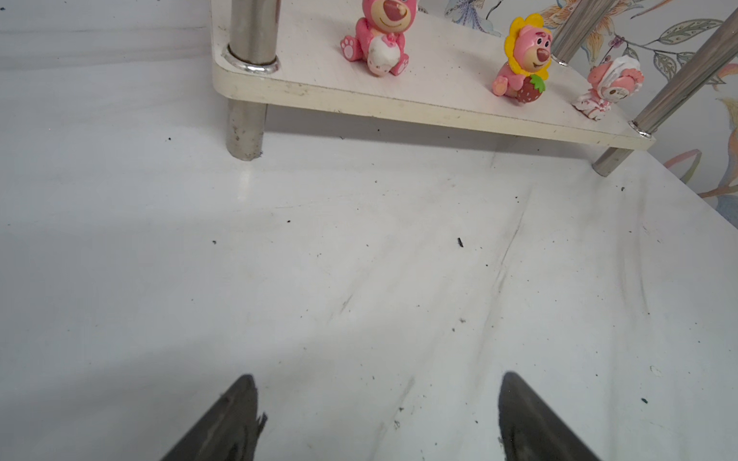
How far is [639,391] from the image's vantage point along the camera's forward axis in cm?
22.5

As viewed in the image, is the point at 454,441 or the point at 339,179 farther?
the point at 339,179

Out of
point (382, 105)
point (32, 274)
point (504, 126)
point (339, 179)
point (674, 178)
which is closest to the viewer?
point (32, 274)

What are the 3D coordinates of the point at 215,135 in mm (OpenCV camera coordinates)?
(-109, -65, 233)

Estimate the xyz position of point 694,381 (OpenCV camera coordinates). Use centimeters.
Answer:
(25.3, 10.9, 25.0)

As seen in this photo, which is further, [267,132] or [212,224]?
[267,132]

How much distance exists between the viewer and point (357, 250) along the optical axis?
21.5 centimetres

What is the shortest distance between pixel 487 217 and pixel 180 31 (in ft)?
1.061

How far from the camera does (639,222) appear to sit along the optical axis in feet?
1.264

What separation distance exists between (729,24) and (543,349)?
1.247ft

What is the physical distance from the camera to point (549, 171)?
15.03 inches

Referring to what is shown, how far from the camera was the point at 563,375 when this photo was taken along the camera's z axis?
0.211m

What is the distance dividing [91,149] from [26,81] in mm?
70

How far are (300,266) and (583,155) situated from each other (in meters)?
0.451

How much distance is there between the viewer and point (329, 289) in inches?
7.53

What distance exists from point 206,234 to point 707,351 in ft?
1.335

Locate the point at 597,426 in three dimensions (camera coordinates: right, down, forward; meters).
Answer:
(0.137, 0.109, 0.197)

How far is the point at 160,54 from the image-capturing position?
0.871ft

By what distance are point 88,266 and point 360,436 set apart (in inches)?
5.72

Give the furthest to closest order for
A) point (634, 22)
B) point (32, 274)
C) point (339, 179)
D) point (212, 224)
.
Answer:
1. point (634, 22)
2. point (339, 179)
3. point (212, 224)
4. point (32, 274)

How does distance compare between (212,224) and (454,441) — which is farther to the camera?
(212,224)

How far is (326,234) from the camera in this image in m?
0.214

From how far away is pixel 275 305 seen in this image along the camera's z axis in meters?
0.176
